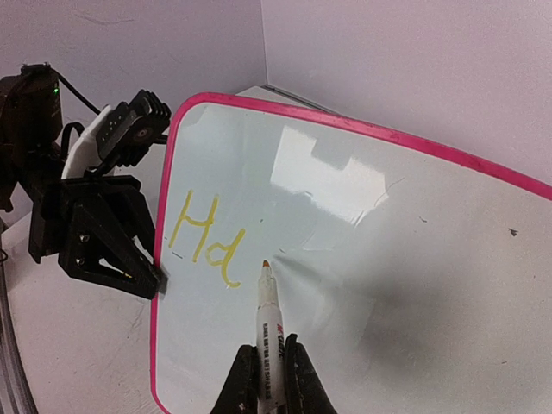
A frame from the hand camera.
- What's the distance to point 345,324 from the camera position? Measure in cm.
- Approx. 14 centimeters.
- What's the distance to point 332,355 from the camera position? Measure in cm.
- Approx. 14 centimeters.
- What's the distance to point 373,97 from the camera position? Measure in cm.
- Approx. 54 centimeters.
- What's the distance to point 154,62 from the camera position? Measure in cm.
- Approx. 54 centimeters.
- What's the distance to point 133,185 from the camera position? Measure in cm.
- Approx. 23 centimeters.
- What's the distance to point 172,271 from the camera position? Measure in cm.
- Approx. 18 centimeters.
